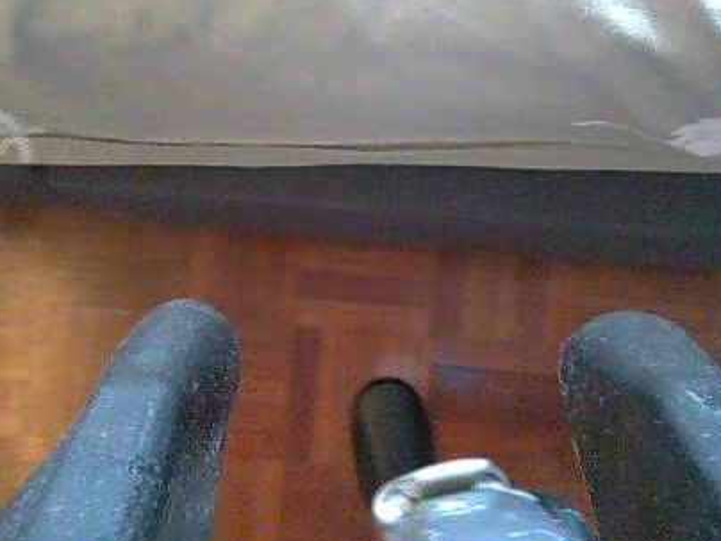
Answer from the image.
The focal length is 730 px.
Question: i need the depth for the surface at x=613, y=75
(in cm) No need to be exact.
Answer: I'd estimate 27 cm.

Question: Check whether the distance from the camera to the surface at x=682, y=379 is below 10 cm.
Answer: yes

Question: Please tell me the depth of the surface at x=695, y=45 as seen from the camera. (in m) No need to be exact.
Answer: Its depth is about 0.26 m.

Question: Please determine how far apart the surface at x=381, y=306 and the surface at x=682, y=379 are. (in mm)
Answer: 651 mm

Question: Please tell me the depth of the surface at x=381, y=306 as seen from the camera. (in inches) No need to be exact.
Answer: I'd estimate 29 in.

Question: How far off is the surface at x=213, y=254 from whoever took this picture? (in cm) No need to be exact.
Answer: The surface at x=213, y=254 sits about 73 cm away.

